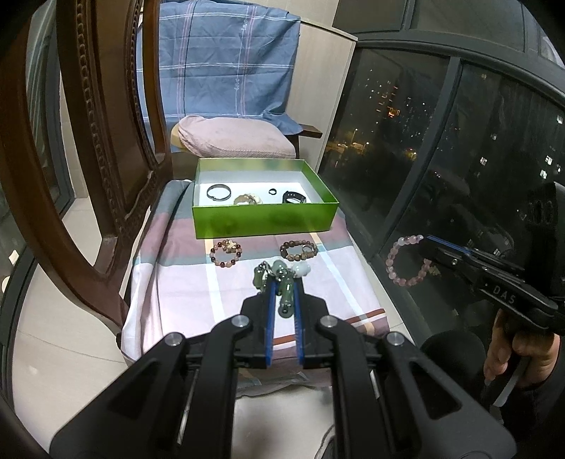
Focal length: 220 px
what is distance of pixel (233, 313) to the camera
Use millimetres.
roughly 279 millimetres
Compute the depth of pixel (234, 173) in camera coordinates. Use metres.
roughly 0.525 metres
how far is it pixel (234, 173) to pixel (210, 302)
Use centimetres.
roughly 33.9 centimetres
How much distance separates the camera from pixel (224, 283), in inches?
roughly 12.4 inches
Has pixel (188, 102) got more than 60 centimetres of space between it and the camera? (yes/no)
yes
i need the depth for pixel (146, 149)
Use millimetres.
roughly 315 millimetres
